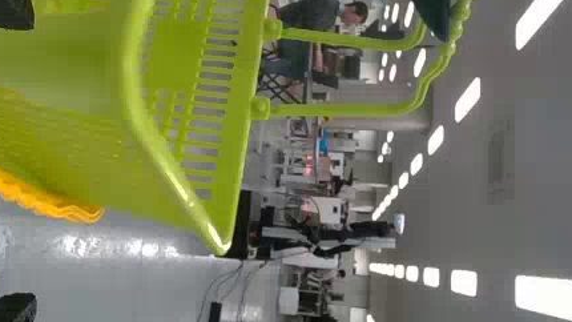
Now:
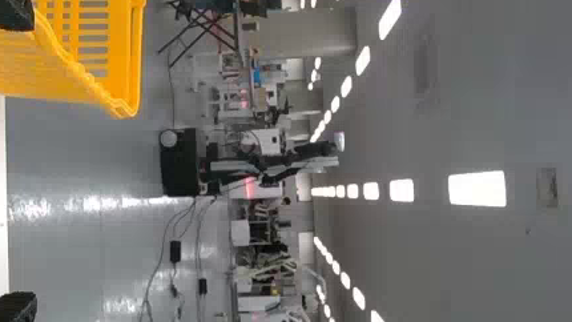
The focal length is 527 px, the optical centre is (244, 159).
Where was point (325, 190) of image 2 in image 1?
[383, 268]
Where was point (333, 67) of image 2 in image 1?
[405, 142]
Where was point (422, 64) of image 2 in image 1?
[498, 152]
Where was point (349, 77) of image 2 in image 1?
[420, 155]
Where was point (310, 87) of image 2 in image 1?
[380, 159]
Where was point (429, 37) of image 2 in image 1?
[507, 126]
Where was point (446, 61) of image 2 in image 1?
[524, 153]
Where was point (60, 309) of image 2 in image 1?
out of view
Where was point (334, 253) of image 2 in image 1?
out of view
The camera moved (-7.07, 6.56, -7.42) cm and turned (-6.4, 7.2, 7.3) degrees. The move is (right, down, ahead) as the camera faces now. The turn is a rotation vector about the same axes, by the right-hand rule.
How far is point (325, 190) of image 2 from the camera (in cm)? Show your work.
Same point in image 1: (383, 268)
Lens distortion: small
Corrected for the turn = (383, 268) rotated by (6.4, -7.2, -7.3) degrees = (321, 192)
Parallax in x = 321 - 325 = -4 px, too small to triangulate
Depth by eye ≈ 862.1 cm
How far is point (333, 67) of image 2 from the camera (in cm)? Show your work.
Same point in image 1: (405, 142)
Lens distortion: small
Corrected for the turn = (405, 142) rotated by (6.4, -7.2, -7.3) degrees = (329, 68)
Parallax in x = 329 - 333 = -4 px, too small to triangulate
Depth by eye ≈ 764.4 cm
